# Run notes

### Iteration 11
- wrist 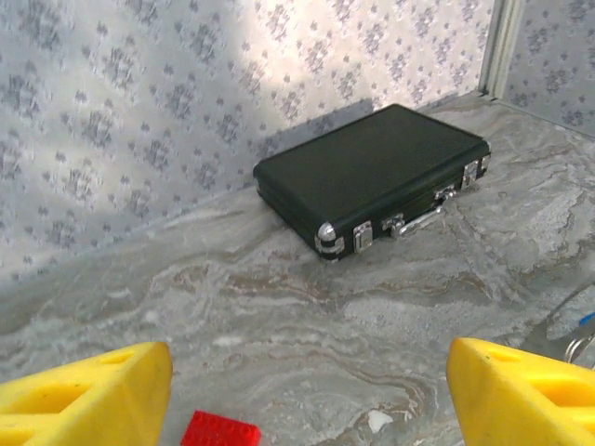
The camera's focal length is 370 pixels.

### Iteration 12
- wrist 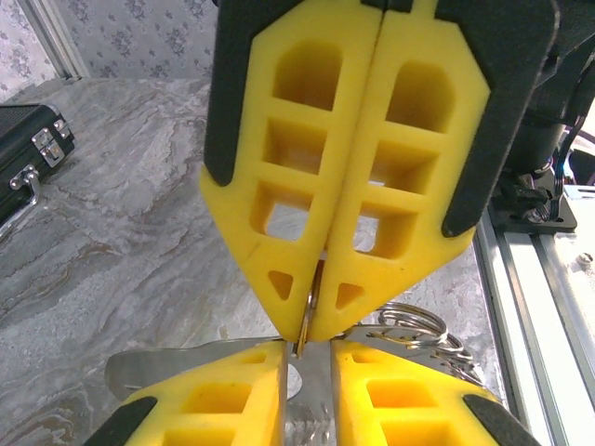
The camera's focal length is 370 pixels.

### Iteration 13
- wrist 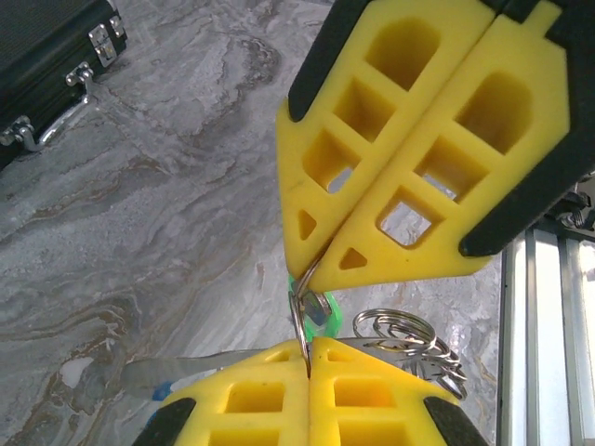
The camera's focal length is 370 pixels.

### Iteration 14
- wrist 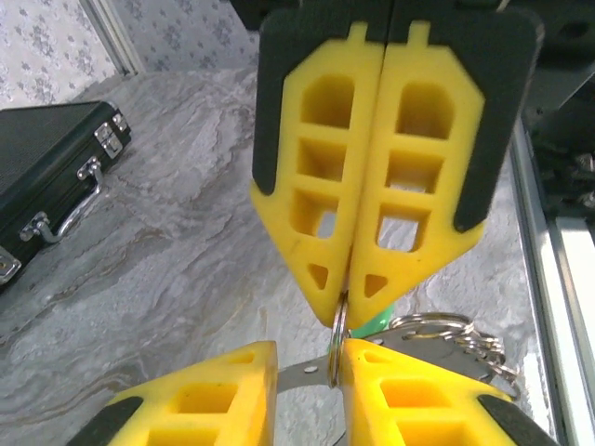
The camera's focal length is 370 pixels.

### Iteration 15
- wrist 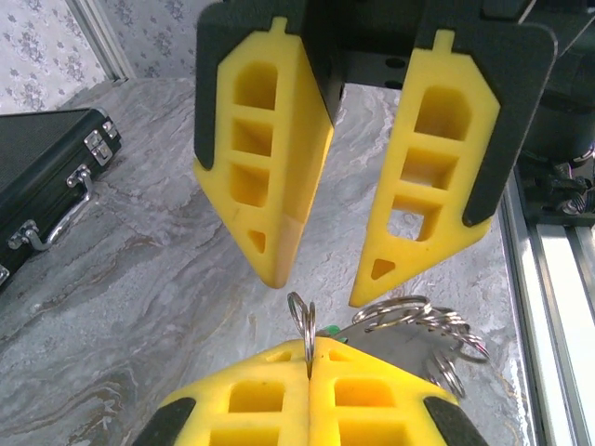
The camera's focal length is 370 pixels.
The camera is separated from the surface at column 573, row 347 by 24.6 cm.
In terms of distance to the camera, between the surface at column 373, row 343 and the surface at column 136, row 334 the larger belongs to the surface at column 136, row 334.
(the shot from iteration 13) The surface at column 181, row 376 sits 25.8 cm from the camera.
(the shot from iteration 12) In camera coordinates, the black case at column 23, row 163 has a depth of 39.3 cm.
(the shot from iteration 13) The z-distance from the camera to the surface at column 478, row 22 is 5.7 cm.
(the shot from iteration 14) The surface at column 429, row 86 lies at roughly 6.9 cm from the camera.
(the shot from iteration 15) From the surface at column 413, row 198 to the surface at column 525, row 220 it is 30.2 cm.
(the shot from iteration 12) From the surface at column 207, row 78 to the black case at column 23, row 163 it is 32.9 cm.
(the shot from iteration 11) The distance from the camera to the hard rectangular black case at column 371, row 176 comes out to 48.9 cm.
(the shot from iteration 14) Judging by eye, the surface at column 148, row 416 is 5.9 cm from the camera.
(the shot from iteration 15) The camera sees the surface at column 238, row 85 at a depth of 8.7 cm.
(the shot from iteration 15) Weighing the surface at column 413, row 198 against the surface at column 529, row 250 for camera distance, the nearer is the surface at column 413, row 198.
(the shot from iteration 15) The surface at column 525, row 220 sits 32.6 cm from the camera.
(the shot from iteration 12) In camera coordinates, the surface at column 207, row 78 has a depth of 62.6 cm.
